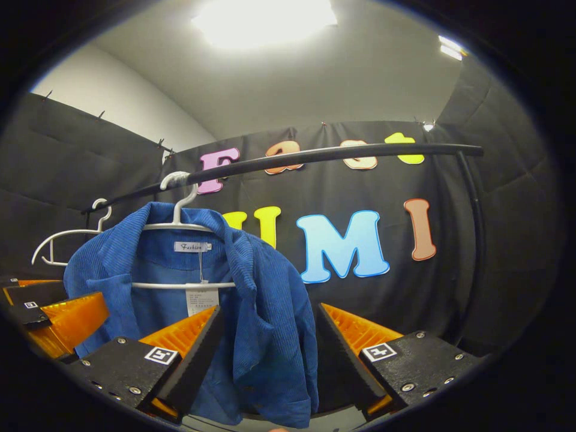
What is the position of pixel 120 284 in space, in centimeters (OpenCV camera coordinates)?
(-19.9, 9.4, 15.2)

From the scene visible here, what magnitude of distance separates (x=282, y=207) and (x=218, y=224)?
24.23 inches

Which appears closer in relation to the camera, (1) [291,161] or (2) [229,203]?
(1) [291,161]

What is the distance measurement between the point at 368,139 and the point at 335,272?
2.723ft

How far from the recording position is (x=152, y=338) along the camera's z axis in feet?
0.220

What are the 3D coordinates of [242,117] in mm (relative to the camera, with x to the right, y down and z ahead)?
(-552, -1461, 2149)

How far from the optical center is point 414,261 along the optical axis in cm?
66.9

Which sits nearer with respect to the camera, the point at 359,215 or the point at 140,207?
the point at 359,215

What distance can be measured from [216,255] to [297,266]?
534 mm

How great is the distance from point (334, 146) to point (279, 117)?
1.685 meters

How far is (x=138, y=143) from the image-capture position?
93.3 centimetres

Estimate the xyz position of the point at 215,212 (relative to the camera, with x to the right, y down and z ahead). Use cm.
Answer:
(-11.0, -0.6, 27.6)

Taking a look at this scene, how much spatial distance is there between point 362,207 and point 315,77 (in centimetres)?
181.9

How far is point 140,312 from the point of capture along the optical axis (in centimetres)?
18.2

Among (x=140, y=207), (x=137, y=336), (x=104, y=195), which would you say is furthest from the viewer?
(x=140, y=207)

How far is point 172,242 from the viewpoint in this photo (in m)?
0.241

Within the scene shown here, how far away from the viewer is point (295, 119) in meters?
2.314

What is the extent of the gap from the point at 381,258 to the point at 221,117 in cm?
246.8

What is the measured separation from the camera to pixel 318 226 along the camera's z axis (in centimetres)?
79.3

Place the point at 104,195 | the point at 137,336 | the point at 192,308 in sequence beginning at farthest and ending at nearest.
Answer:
the point at 104,195 > the point at 192,308 > the point at 137,336

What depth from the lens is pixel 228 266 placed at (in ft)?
0.896

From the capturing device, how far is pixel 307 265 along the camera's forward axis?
743 mm
